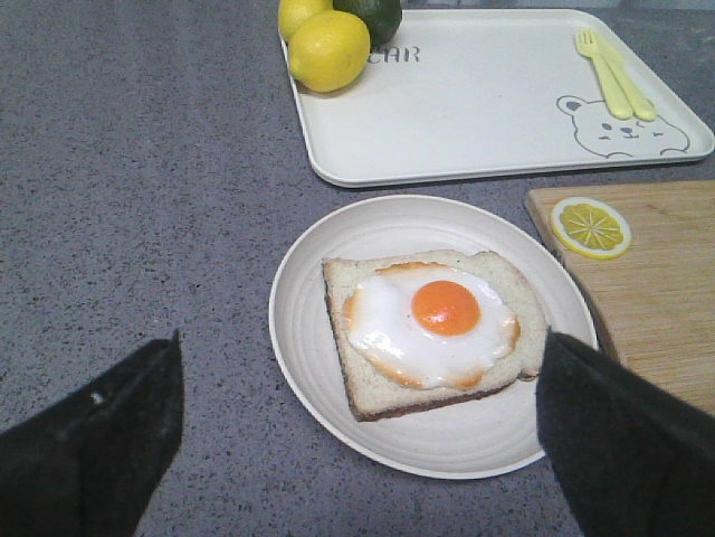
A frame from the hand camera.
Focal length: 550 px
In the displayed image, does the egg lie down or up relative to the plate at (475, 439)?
up

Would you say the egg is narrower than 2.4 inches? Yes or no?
no

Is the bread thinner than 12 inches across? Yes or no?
yes

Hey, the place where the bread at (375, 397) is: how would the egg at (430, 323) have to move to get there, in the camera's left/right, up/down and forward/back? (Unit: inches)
left by 1.3 inches; down by 1.4 inches; back by 1.0 inches

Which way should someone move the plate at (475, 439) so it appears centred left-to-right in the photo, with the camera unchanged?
left

